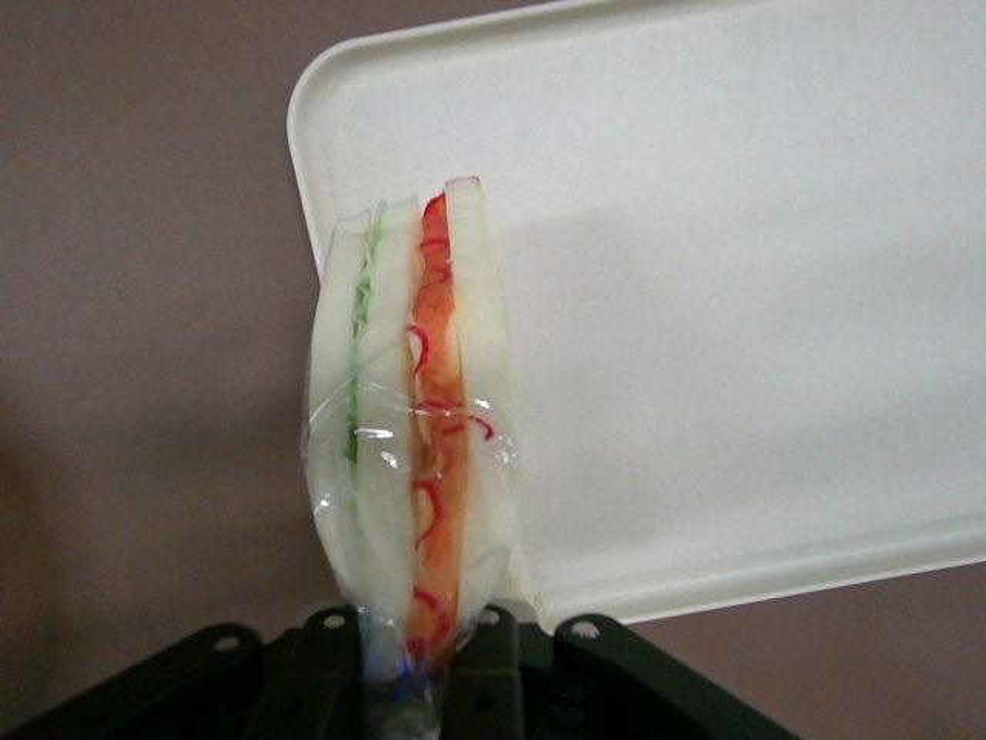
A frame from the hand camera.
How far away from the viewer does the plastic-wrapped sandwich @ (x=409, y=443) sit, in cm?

13.1 centimetres

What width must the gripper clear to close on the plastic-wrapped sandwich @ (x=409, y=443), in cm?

4.6 centimetres

